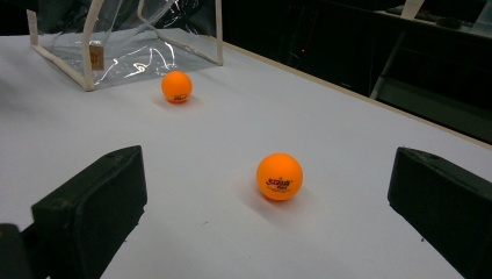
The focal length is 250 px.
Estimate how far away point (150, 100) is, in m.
0.338
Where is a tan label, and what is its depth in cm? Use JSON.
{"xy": [96, 50], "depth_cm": 33.3}
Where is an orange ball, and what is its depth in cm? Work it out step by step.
Pixel: (176, 85)
Edges: (161, 86), (192, 86)
Size in the image = 192 - 161 = 31 px
True size ≈ 3.9 cm
Depth = focal length * true size / size in the image = 250 * 3.9 / 31 = 31.5 cm
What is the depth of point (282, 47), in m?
1.814
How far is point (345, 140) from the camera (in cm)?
32.9
